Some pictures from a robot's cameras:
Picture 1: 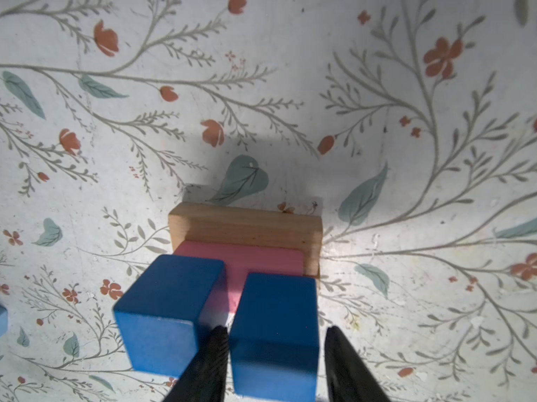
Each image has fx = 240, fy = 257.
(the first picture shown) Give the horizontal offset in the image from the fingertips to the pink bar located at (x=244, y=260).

1.3 cm to the left

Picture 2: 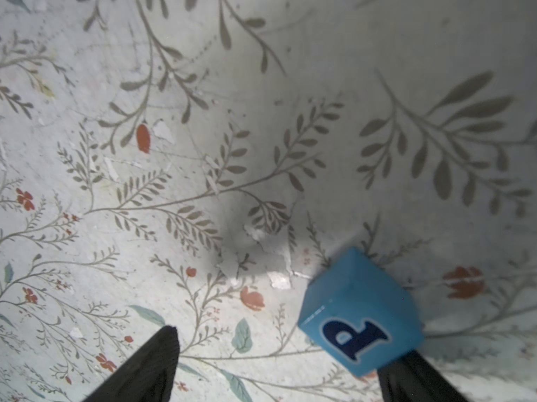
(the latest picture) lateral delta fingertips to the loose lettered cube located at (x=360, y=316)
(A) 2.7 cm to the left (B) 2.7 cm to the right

(B)

